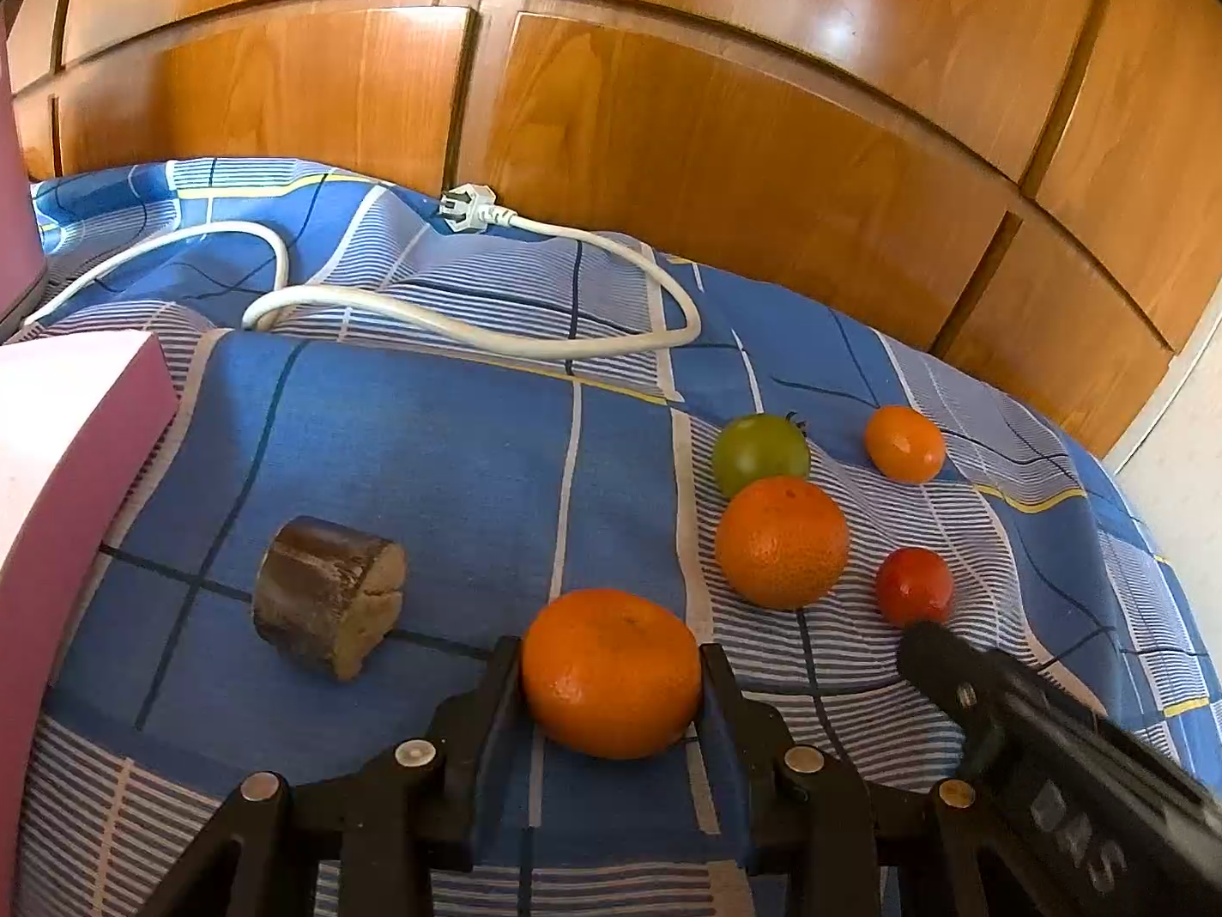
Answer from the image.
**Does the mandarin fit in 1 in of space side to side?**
No.

